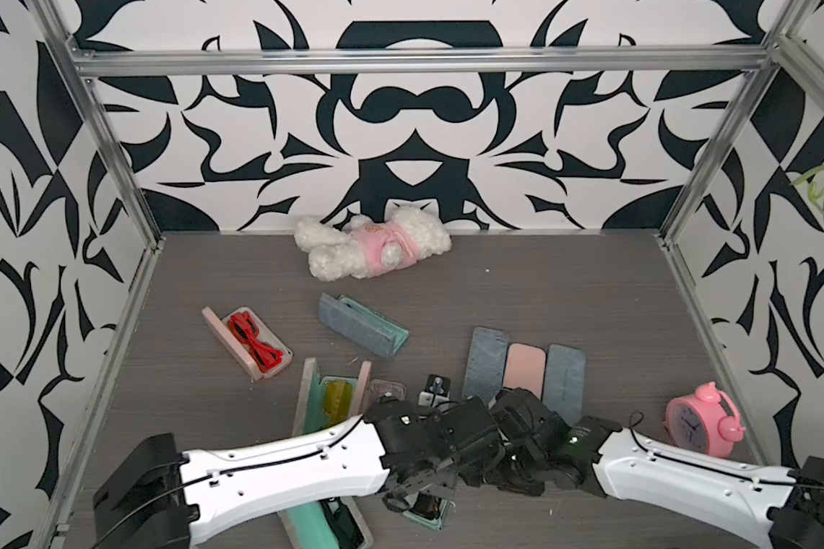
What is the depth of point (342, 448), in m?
0.498
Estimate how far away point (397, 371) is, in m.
1.028
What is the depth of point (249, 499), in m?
0.441
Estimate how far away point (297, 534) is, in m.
0.822
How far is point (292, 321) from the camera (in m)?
1.063
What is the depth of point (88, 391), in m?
1.028
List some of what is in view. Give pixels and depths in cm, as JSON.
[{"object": "white pink plush toy", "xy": [365, 245], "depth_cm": 107.9}, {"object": "empty grey teal case", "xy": [351, 318], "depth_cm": 99.1}, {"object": "pink case red glasses", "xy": [262, 354], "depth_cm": 100.7}]
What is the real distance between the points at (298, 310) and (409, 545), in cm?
47.2
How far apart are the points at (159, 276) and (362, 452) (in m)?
0.845
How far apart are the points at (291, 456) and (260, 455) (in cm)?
2.7
